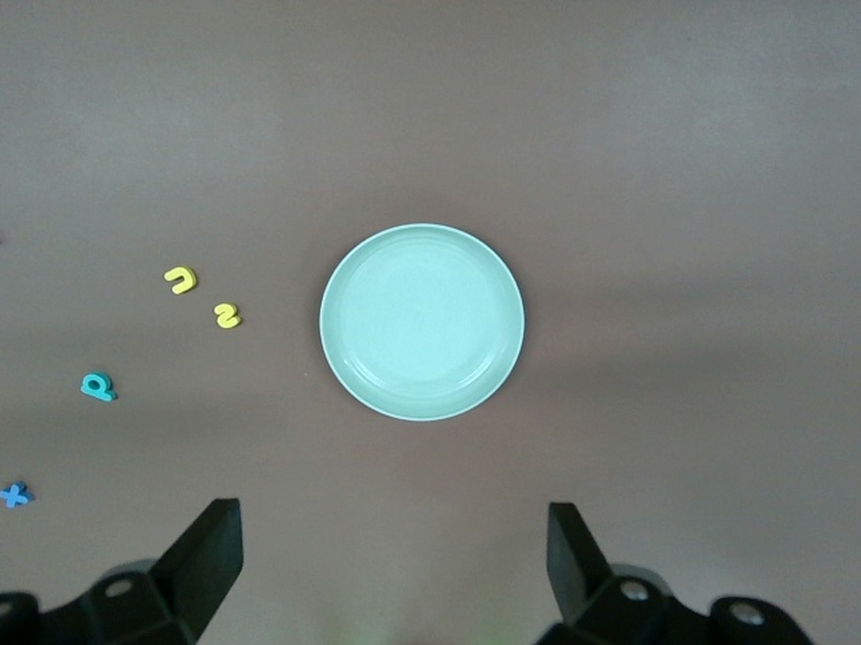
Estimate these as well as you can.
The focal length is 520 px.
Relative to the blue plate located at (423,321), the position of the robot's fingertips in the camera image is lower.
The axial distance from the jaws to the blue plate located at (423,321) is 37 cm.
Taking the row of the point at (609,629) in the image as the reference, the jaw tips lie above it.
